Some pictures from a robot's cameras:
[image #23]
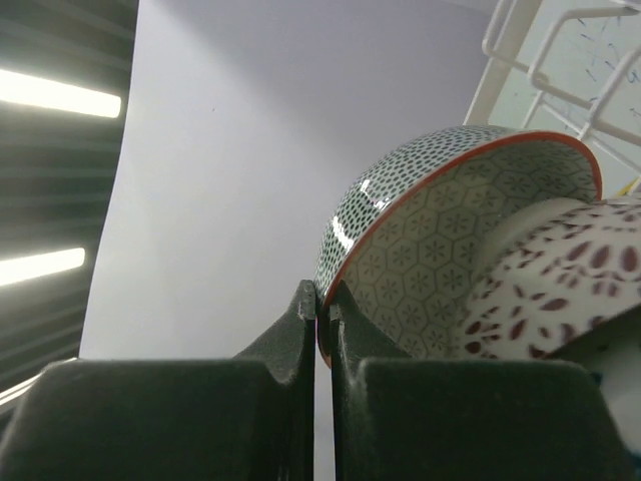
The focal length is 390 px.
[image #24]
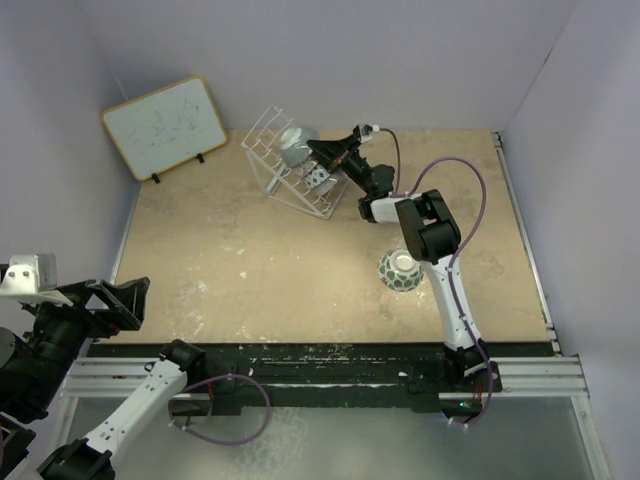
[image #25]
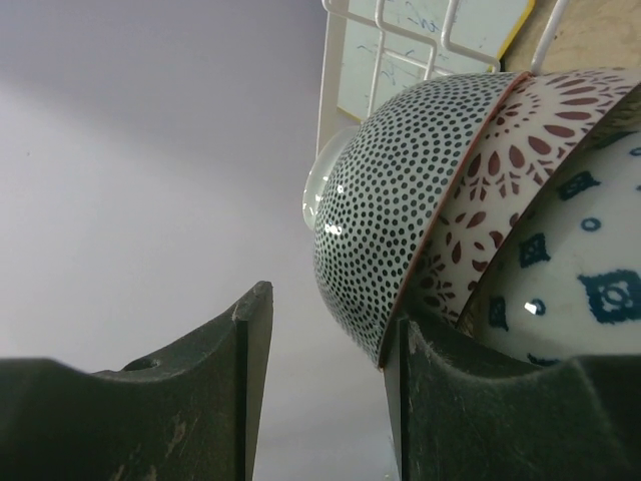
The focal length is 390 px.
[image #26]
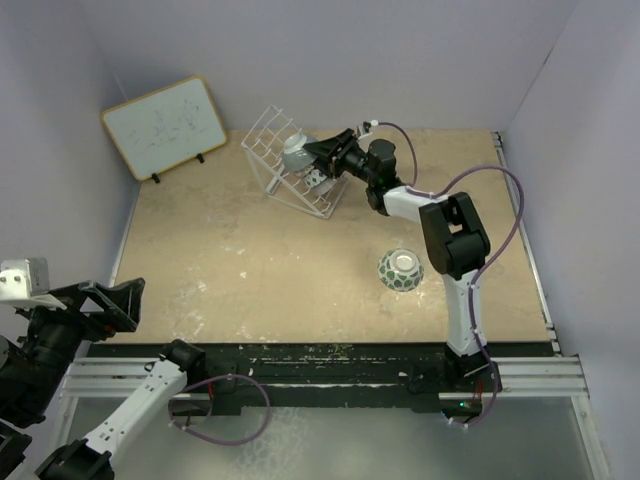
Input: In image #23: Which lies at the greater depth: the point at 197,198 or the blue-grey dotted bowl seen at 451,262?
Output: the point at 197,198
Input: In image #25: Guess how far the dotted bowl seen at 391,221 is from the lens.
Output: 4.2 in
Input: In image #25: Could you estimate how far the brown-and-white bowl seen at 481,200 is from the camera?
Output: 3.8 in
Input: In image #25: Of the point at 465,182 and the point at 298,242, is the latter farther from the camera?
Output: yes
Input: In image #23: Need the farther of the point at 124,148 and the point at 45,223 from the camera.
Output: the point at 45,223
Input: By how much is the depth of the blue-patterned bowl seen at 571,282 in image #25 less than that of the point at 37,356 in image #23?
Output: 84.8 in
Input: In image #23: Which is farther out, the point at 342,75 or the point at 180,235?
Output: the point at 180,235
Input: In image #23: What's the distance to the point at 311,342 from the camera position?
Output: 3.4 in
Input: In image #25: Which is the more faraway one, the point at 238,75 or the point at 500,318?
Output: the point at 238,75
